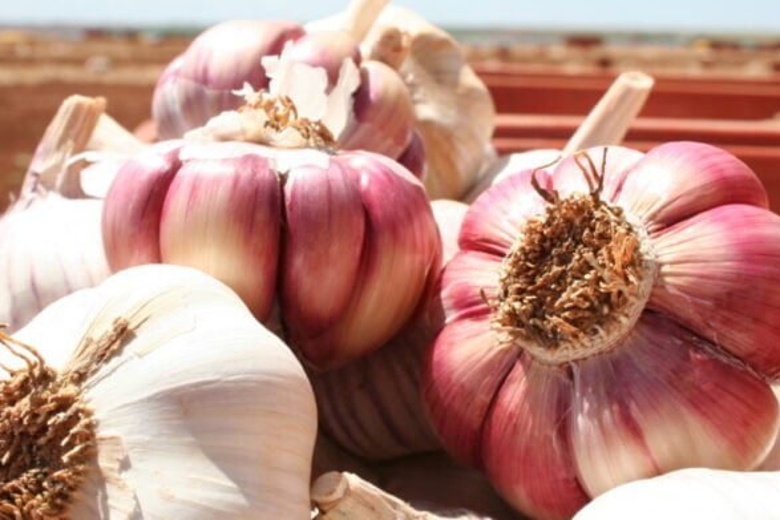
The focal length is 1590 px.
Find the distance between the purple striped garlic bulb at pixel column 283, row 217 and the camera. Give it in cm. A rough figure will do. Answer in JSON.
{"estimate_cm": 25}

Please compute the straight-line distance between the purple striped garlic bulb at pixel column 283, row 217 and the garlic bulb at pixel column 619, row 322. Give it in cm. A rough figure will do. Answer in JSON.
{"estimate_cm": 5}

Along the viewing direction, how far away is the garlic bulb at pixel column 619, row 322 in cm? A rough figure will do. Answer in JSON.
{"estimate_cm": 23}

Need depth of the garlic clove at pixel column 379, row 263 from the camera. Give it in cm. A rough figure will do. Answer in JSON.
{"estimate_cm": 25}

Camera distance of the point at column 542, row 279 in cm? A rough figure will do. Answer in JSON.
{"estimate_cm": 23}

